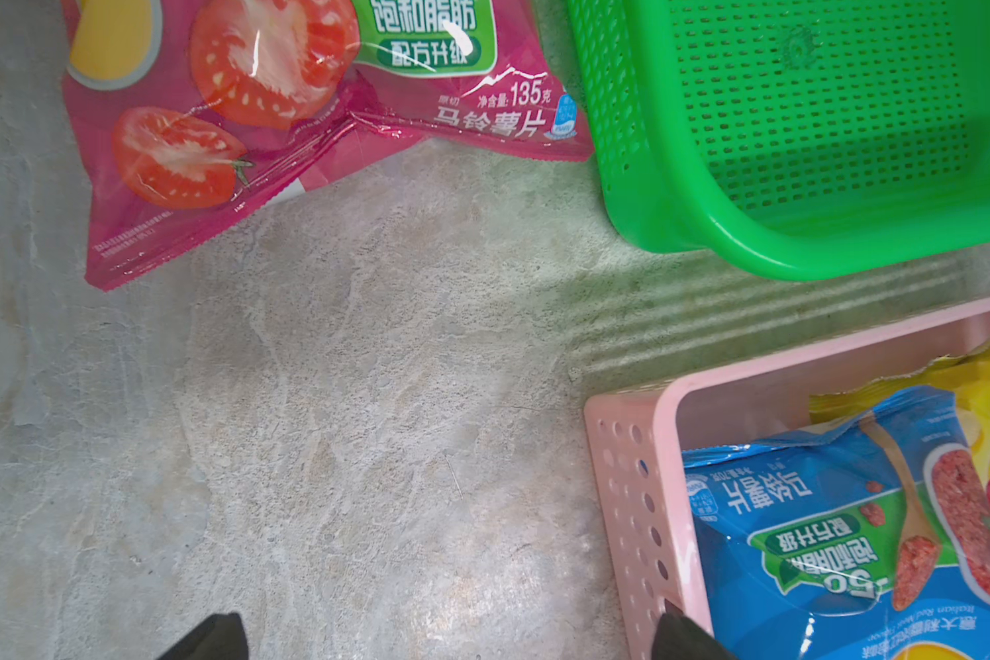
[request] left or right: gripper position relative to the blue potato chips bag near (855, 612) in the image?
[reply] left
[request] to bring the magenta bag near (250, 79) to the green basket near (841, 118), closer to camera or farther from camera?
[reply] farther
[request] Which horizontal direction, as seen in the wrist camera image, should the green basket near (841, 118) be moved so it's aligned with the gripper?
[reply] left
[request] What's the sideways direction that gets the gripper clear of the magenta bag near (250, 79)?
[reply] right
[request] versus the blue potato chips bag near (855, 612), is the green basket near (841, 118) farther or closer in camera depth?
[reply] farther
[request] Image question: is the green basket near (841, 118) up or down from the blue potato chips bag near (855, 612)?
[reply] up
